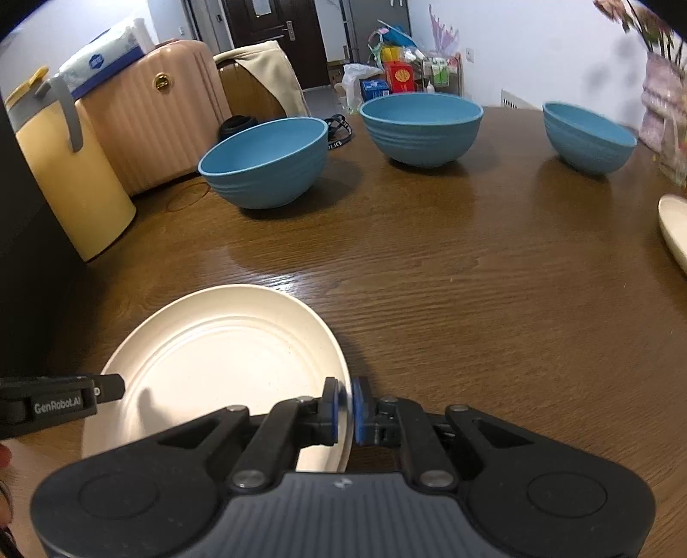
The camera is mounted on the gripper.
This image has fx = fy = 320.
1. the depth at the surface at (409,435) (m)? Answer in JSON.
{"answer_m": 0.075}
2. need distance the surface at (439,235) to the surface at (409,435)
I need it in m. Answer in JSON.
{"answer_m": 0.232}
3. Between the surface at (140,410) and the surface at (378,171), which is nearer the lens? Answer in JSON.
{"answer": "surface at (140,410)"}
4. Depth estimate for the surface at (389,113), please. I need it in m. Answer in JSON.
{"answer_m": 0.372}
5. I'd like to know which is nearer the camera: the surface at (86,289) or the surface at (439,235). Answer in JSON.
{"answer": "surface at (439,235)"}
